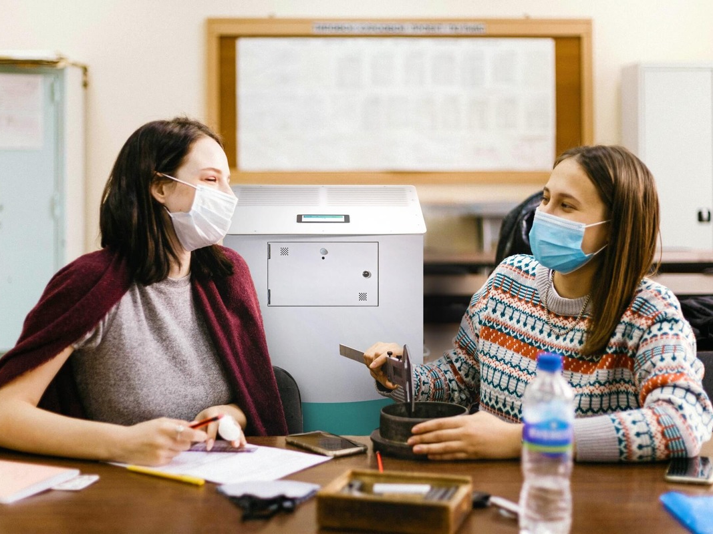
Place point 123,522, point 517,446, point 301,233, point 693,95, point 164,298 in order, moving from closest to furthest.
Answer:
point 123,522 < point 517,446 < point 164,298 < point 301,233 < point 693,95

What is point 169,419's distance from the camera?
107cm

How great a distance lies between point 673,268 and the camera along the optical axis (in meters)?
2.85

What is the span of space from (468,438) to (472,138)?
12.0 ft

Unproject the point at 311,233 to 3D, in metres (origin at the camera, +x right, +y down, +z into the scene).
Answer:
(-0.11, -0.08, 1.77)

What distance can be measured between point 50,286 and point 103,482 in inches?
17.3

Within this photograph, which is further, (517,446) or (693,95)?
(693,95)

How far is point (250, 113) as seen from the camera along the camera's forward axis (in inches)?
176

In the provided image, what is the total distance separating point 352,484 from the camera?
88cm

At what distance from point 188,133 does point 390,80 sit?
10.6ft

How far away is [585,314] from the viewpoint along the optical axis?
4.25ft

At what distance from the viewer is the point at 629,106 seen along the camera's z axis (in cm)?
446

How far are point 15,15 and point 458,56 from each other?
2.80 metres

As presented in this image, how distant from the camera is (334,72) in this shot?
4.47 meters

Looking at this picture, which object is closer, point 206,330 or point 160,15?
point 206,330

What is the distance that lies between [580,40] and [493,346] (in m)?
3.69

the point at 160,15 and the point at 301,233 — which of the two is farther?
the point at 160,15

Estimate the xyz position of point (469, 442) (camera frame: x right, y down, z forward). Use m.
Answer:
(0.17, 0.26, 1.07)

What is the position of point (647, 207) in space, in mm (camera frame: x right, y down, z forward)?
(523, -107, 1293)

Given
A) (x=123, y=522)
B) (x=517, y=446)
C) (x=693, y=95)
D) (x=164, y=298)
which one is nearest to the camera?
(x=123, y=522)

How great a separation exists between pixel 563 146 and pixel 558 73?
0.46m

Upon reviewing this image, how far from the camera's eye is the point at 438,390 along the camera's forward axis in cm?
148

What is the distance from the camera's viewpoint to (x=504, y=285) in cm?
145
